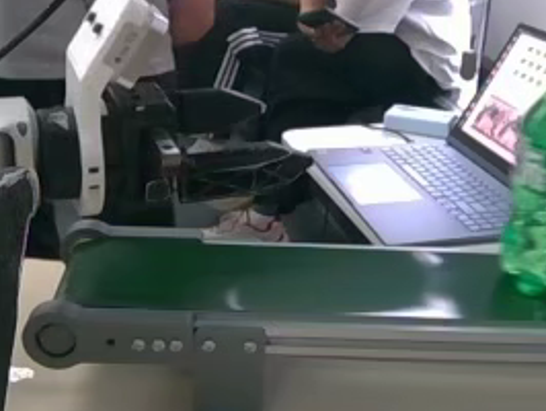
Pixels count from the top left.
Prompt: What's the depth to the spot at pixel (522, 262)?
Response: About 50.2 centimeters.

Prompt: Say which is more distant from the camera: the spot at pixel (425, 208) or the spot at pixel (3, 389).
Response: I'd go with the spot at pixel (425, 208).

Prompt: i need the depth for the spot at pixel (491, 159)
Response: The camera is 119.1 centimeters from the spot at pixel (491, 159).

Prompt: closer to camera: the spot at pixel (93, 23) or the spot at pixel (485, 167)?
Response: I'd say the spot at pixel (93, 23).

Prompt: Distance of the spot at pixel (3, 389) relative to the spot at pixel (491, 159)?
Response: It comes to 115.9 centimeters.

Prompt: distance from camera to the spot at pixel (7, 155)?
Response: 35.6 centimeters.

Prompt: how far the spot at pixel (485, 167) from the spot at pixel (522, 262)
Response: approx 73.2 centimeters

